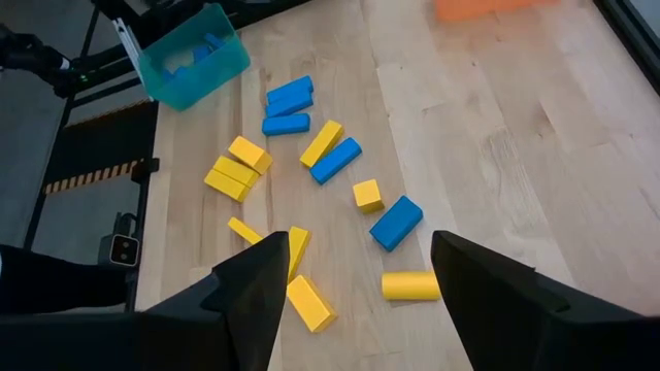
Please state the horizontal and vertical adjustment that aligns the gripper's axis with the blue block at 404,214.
Right: 7.4 centimeters; down: 11.1 centimeters.
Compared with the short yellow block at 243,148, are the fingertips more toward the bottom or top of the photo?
Bottom.
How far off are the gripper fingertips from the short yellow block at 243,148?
42.2 centimeters.
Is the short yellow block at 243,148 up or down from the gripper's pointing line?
Down.
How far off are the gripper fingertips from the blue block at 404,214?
28.9 centimeters.
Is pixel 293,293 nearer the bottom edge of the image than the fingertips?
Yes.
